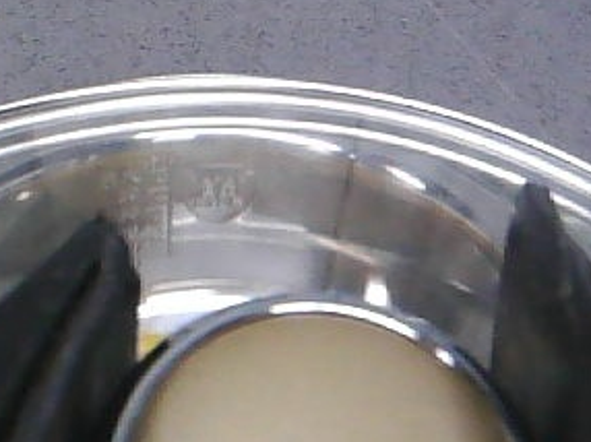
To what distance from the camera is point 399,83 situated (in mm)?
591

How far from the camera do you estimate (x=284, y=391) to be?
0.103 meters

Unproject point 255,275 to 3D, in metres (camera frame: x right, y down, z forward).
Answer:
(-0.013, 0.017, 0.334)

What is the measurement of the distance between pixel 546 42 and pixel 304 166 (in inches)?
14.58

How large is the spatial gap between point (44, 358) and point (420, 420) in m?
0.036

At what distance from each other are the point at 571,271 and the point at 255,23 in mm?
532

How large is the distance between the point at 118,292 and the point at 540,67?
0.544m

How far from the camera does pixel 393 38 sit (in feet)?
2.051

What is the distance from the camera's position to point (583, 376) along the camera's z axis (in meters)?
0.099

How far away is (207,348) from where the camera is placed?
0.106 metres

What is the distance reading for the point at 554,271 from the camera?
0.111 metres

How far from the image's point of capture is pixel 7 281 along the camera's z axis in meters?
0.326

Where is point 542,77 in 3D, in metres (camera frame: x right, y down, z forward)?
(0.151, -0.087, 0.610)

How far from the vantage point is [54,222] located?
1.067ft

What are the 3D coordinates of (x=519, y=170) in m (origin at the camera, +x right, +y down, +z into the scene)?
(0.060, -0.013, 0.268)

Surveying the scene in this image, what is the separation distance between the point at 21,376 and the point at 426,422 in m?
0.038

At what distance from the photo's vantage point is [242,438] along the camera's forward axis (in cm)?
9.9
